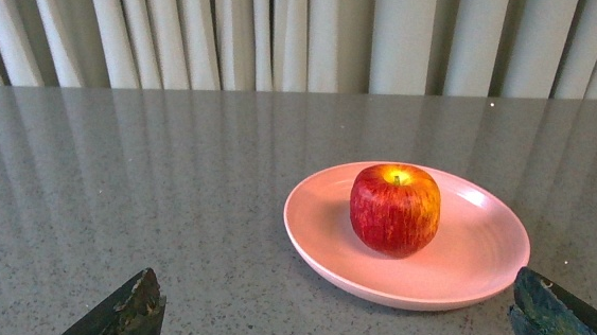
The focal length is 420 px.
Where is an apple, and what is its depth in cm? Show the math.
Pixel: (393, 195)
Edge pixels: (395, 163), (395, 257)
Size in pixels = 257 - 163 = 94 px
True size ≈ 7.3 cm
Distance from the camera = focal length × true size / size in pixels = 420 × 7.3 / 94 = 32.6 cm
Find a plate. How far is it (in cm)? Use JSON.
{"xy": [474, 258], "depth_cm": 33.8}
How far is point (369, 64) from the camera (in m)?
0.736
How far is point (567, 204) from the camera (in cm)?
42.7
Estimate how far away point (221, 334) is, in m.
0.273
